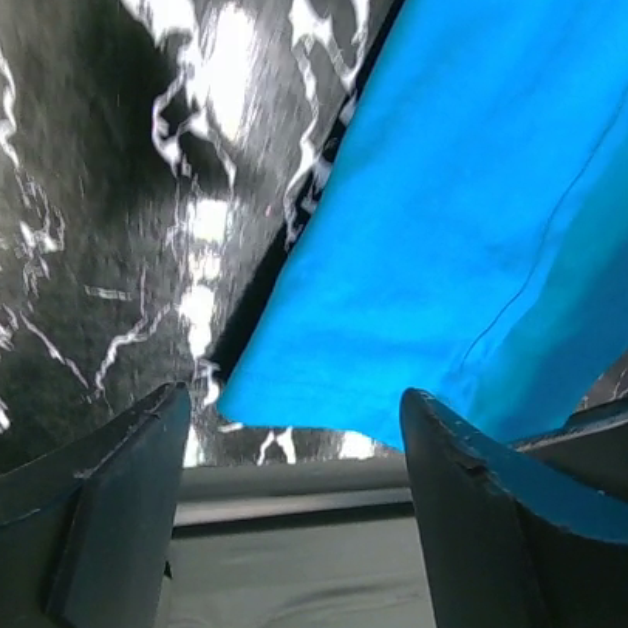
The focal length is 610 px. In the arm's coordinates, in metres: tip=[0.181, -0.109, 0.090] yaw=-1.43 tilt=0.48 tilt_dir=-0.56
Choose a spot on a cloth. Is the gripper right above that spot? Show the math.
Cloth: at (573, 119)
Spot straight below the gripper: (225, 270)
Error right in the image ≈ 0.133 m
Error up in the image ≈ 0.048 m
Image right, in the arm's axes = (cos(yaw), sin(yaw)) = (cos(-1.43), sin(-1.43)) = (0.140, -0.990)
Image up, in the arm's axes = (-sin(yaw), cos(yaw)) = (0.990, 0.140)
Move = error right × image right + error up × image up = 0.133 × (0.140, -0.990) + 0.048 × (0.990, 0.140) = (0.066, -0.125) m
Target = tip + move = (0.181, -0.109) + (0.066, -0.125) = (0.247, -0.234) m
Length of the move = √(0.066² + (-0.125)²) = 0.141 m
Lined up (within 0.02 m)? 0.141 ≥ 0.02, so no
